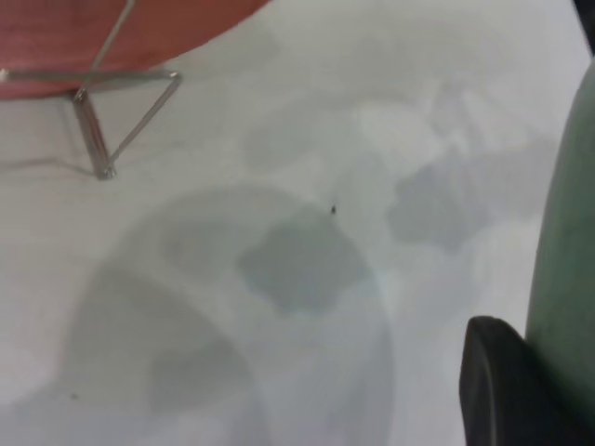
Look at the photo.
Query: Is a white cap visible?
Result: No
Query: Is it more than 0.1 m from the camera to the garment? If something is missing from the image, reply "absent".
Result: absent
